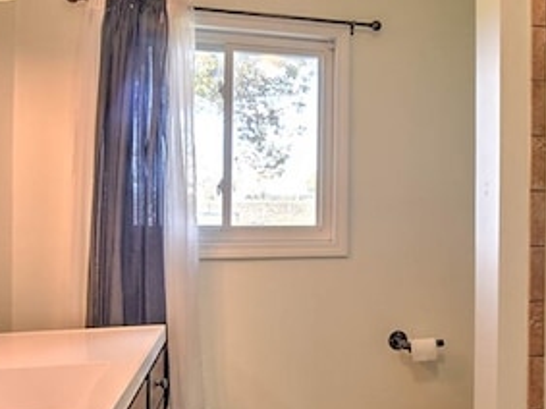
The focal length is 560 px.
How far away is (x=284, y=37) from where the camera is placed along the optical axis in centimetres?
235

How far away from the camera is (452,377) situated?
2403mm

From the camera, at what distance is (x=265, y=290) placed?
92.5 inches

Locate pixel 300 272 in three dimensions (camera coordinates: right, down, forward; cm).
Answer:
(13, 28, 235)

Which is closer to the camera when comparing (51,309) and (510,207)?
(510,207)

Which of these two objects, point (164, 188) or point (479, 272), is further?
point (164, 188)

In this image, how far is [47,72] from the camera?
2.28 metres

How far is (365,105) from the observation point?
2344 mm

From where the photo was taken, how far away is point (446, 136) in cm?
237

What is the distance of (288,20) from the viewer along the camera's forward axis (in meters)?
2.29

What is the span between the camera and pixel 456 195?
7.80 feet

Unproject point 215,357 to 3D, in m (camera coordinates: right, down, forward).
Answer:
(-0.21, 0.61, 2.34)

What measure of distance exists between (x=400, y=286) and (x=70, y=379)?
1.29m

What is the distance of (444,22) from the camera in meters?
2.35

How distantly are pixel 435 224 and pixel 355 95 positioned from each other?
0.66 m

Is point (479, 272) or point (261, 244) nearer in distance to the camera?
point (479, 272)

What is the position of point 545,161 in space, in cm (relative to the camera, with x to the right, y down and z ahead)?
(74, -12, 140)

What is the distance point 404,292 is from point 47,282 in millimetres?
1373

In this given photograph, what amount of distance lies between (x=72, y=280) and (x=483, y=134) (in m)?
1.55

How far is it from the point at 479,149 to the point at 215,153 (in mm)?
1181

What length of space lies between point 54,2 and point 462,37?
1611 mm
